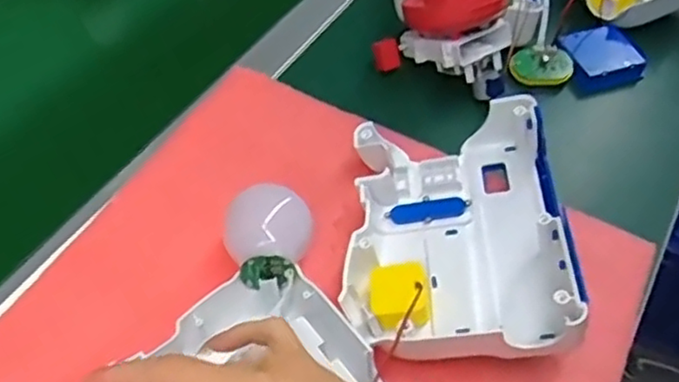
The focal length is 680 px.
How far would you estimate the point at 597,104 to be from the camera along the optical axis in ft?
1.982

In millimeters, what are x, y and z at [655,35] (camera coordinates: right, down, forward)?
(312, -154, 666)

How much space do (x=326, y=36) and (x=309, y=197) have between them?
303 mm

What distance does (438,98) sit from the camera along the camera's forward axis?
60.3 cm

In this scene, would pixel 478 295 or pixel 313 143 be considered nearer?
pixel 478 295

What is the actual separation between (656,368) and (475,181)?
35.99 inches

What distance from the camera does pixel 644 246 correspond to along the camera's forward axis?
48.9cm

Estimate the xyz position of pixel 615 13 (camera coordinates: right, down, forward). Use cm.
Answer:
(25.2, -16.3, 61.9)

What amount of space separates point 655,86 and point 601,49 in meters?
0.063

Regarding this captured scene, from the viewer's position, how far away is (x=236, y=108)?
1.755 feet

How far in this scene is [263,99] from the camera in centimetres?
54.8

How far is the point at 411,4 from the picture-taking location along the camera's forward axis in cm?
57.0

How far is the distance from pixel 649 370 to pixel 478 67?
2.897 feet

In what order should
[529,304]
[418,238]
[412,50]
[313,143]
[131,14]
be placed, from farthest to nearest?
[131,14]
[412,50]
[313,143]
[418,238]
[529,304]

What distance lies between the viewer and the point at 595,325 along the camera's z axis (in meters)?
0.443

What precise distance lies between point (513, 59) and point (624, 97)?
0.109m

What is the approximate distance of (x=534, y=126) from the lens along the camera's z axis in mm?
475

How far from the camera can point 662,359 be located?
1.231 m

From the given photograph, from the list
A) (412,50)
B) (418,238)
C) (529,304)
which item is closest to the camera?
(529,304)

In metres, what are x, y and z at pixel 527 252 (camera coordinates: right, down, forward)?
(0.124, 0.040, 0.446)

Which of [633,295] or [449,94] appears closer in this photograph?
[633,295]

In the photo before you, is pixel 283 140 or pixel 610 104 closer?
pixel 283 140

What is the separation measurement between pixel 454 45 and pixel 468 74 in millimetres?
32
